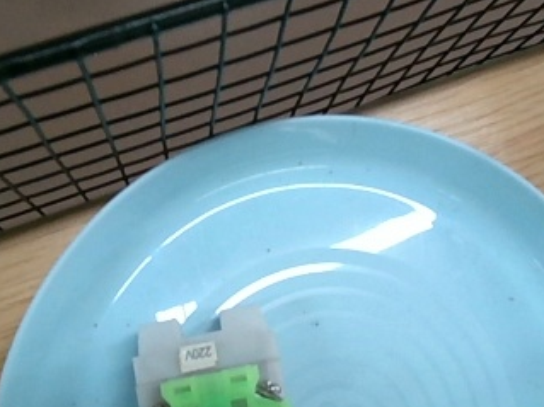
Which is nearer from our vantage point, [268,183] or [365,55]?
[365,55]

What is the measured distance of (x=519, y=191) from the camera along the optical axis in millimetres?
204

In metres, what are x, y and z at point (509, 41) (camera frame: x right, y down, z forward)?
(0.079, -0.054, 0.220)

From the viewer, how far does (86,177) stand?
0.18 meters

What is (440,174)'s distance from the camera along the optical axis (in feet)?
0.68

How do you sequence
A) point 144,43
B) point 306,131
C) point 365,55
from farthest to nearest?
point 306,131 > point 365,55 > point 144,43

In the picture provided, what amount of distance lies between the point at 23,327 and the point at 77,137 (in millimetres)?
53

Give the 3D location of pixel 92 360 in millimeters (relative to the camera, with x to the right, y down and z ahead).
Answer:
(-50, 44, 184)

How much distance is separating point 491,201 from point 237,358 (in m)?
0.09

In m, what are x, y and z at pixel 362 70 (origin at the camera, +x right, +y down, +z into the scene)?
(0.025, -0.037, 0.187)

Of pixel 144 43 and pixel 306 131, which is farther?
pixel 306 131

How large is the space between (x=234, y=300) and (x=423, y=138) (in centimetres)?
7.5

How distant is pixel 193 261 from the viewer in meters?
0.20

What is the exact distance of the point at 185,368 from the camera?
0.18 metres

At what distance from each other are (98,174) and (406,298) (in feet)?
0.33

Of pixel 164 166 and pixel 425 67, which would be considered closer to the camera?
pixel 164 166

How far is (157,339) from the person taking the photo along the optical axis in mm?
183

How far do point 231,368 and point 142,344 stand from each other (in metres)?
0.03

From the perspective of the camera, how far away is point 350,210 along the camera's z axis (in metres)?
0.20

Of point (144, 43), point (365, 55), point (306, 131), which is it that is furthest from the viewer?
point (306, 131)

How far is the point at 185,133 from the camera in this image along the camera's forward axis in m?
0.18

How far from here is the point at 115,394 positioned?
18.4 centimetres

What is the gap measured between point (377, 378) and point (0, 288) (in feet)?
0.38
